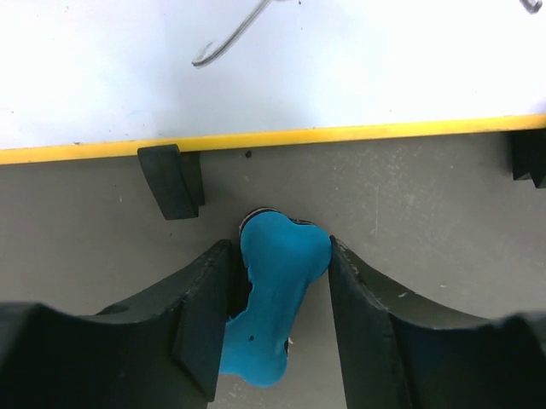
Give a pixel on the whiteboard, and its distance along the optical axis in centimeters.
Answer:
[340, 68], 10.6 centimeters

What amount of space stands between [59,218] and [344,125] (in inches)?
5.11

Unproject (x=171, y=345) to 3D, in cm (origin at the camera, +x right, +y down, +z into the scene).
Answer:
(-2.3, 3.0, 7.1)

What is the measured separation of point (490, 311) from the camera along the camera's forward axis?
0.522 feet

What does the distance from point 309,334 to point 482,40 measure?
13.5 cm

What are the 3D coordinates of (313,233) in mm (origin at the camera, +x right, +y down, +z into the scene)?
(14, 11, 132)

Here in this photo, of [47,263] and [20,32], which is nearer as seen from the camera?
[20,32]

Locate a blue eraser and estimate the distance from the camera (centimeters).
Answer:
(277,282), 12.6 centimeters

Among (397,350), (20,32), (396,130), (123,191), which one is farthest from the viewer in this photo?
(123,191)

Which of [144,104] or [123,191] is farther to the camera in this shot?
[123,191]

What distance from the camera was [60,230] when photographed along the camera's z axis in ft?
0.488

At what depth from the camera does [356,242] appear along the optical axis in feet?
0.502

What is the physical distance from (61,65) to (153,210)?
0.220 feet

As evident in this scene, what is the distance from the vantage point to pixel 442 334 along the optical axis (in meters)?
0.044

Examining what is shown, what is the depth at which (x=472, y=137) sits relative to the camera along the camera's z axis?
0.149m

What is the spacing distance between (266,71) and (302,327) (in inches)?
4.48

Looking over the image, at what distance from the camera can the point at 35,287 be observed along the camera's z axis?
15.1cm

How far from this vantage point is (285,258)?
0.126 m

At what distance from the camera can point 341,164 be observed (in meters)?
0.149
